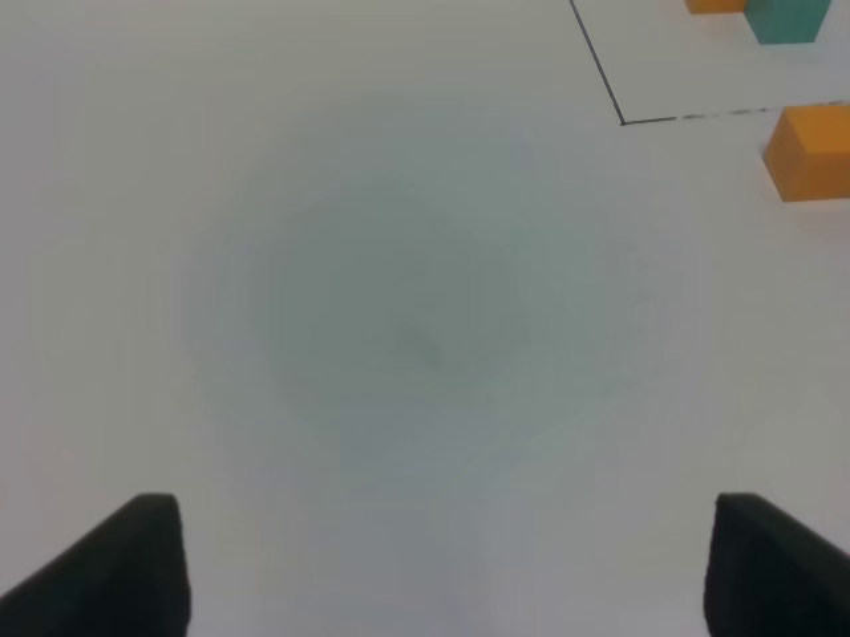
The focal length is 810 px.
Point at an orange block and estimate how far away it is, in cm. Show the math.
Location: (806, 155)
Endpoints: (806, 106), (806, 199)
Size in pixels = 199 - 106 = 93 px
True size: about 5.4 cm
Distance from the camera = focal length * true size / size in pixels = 810 * 5.4 / 93 = 47.0 cm
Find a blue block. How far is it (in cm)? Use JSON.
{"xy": [768, 23], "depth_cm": 57.6}
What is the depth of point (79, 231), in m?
0.469
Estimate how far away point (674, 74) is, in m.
0.556
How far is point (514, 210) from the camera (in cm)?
48.2
